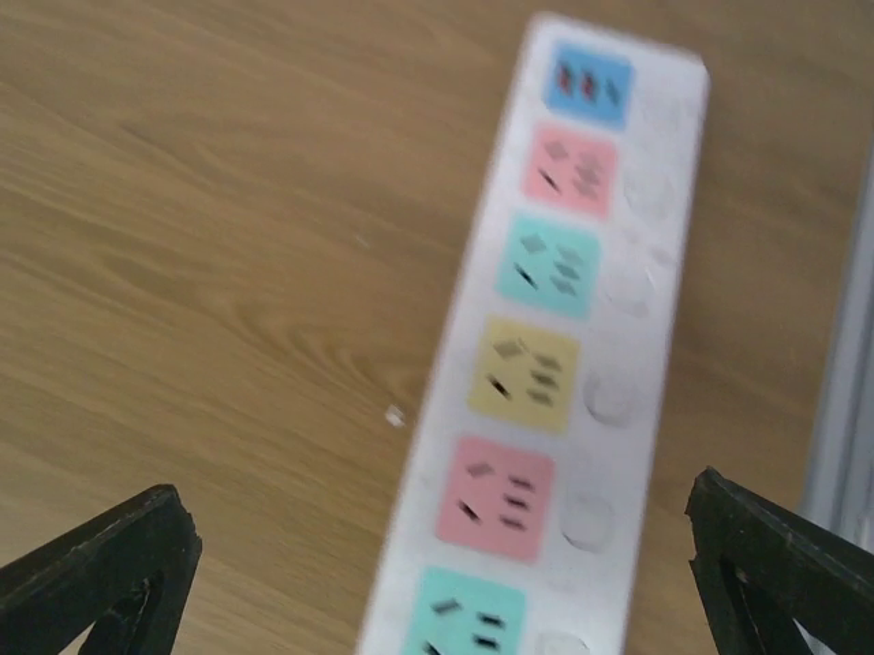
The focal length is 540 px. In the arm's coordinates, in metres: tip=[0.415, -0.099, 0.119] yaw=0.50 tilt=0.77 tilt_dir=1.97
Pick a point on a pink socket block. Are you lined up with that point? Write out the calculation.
Pink socket block: at (496, 501)
Going straight down, the gripper lands at: (418, 506)
Error right in the picture ≈ 0.026 m
Error up in the picture ≈ 0.001 m
Picture right, in the arm's axes = (cos(yaw), sin(yaw)) = (cos(0.50), sin(0.50)) = (0.878, 0.479)
Picture up, in the arm's axes = (-sin(yaw), cos(yaw)) = (-0.479, 0.878)
Move = error right × picture right + error up × picture up = 0.026 × (0.878, 0.479) + 0.001 × (-0.479, 0.878) = (0.022, 0.013) m
Target = tip + move = (0.415, -0.099) + (0.022, 0.013) = (0.437, -0.086) m
Length of the move = √(0.022² + 0.013²) = 0.026 m
Lined up (within 0.02 m)? 0.026 ≥ 0.02, so no
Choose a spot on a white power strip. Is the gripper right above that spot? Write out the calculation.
White power strip: at (514, 539)
Going straight down, the gripper lands at: (418, 506)
Error right in the picture ≈ 0.030 m
Error up in the picture ≈ -0.011 m
Picture right, in the arm's axes = (cos(yaw), sin(yaw)) = (cos(0.50), sin(0.50)) = (0.878, 0.479)
Picture up, in the arm's axes = (-sin(yaw), cos(yaw)) = (-0.479, 0.878)
Move = error right × picture right + error up × picture up = 0.030 × (0.878, 0.479) + (-0.011) × (-0.479, 0.878) = (0.032, 0.005) m
Target = tip + move = (0.415, -0.099) + (0.032, 0.005) = (0.447, -0.094) m
Length of the move = √(0.032² + 0.005²) = 0.032 m
Lined up (within 0.02 m)? 0.032 ≥ 0.02, so no
